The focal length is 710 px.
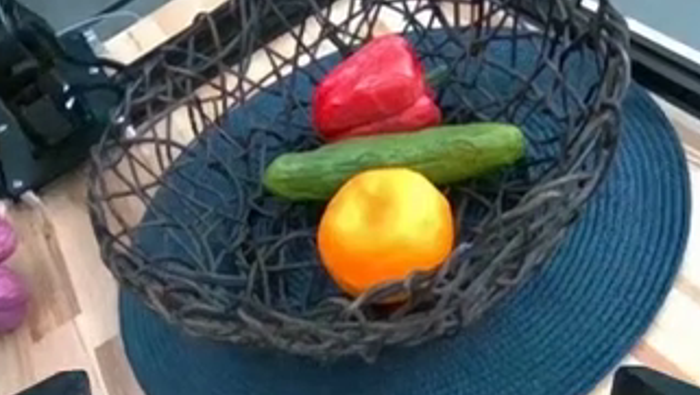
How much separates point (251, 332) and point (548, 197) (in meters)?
0.149

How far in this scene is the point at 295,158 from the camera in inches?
18.32

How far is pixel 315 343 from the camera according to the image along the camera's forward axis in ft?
1.103

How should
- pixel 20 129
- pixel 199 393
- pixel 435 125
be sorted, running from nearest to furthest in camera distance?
pixel 199 393 < pixel 435 125 < pixel 20 129

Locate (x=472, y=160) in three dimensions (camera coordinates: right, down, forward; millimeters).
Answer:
(72, -21, 434)

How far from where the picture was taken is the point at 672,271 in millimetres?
386

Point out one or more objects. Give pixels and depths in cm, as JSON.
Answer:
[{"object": "orange", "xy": [384, 230], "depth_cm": 38.0}, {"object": "green cucumber", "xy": [395, 158], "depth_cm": 44.3}, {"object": "red fruit", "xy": [373, 84], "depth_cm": 46.6}]

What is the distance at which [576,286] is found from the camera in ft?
1.295

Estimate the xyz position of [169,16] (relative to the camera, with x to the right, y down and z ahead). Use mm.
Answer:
(-194, -191, 761)

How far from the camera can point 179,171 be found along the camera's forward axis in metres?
0.558

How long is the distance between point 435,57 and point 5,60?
0.330 metres

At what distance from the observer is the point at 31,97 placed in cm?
59.1

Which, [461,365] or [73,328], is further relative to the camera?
[73,328]

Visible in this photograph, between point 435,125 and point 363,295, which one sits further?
point 435,125

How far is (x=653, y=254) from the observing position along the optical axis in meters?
0.396

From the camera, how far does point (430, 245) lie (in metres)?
0.382

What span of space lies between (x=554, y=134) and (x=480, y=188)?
57mm

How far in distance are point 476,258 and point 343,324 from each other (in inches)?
2.52
